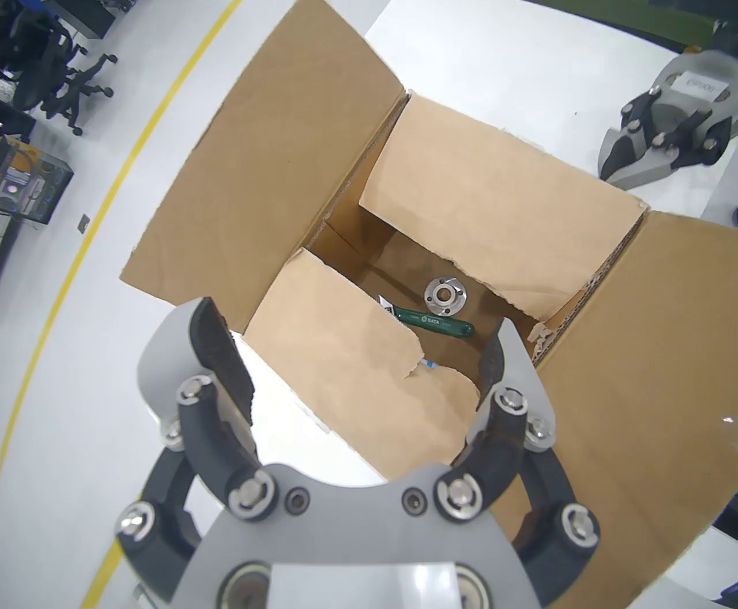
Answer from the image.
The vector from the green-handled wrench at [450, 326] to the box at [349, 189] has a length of 21.3 cm.
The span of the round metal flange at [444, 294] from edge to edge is 5.6 cm.
